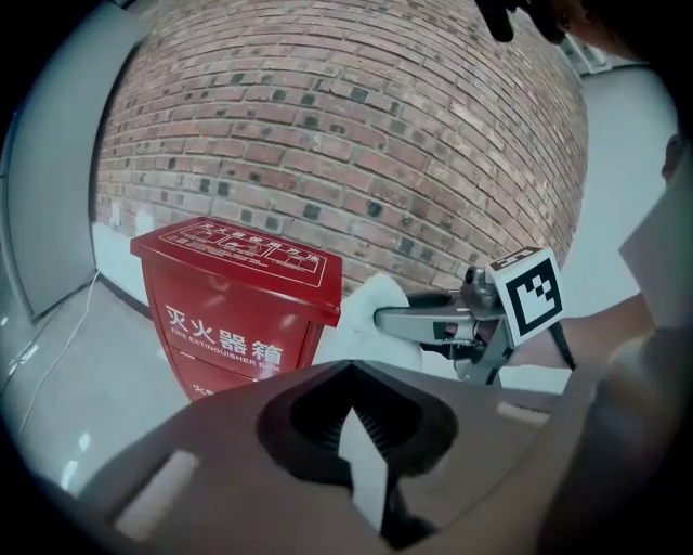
**Does the gap between the lens and the spot at 284,257 exceed 100 mm?**
Yes.

**The spot at 407,208 or the spot at 310,377, farther from camera?**
The spot at 407,208.

**Looking at this photo, is the spot at 448,226 or the spot at 250,178 farther from where the picture was taken?**
The spot at 448,226.

**Depth of the spot at 227,159 from the viewer?**
338 mm.

**In the actual world, the spot at 227,159 is how far from the spot at 407,208?**
532 mm.

**How far is the spot at 394,186 from me, looking through this camera?**
400 mm.

